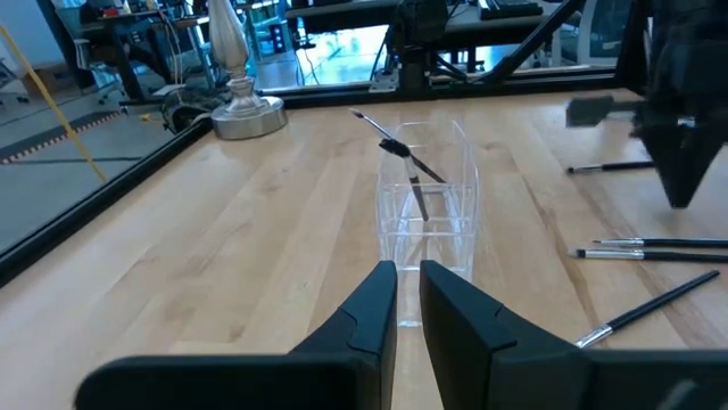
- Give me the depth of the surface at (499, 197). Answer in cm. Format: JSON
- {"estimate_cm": 37.5}
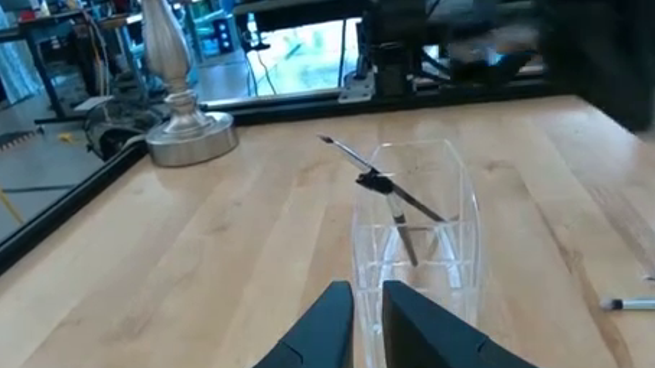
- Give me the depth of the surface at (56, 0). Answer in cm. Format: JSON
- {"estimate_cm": 370.1}
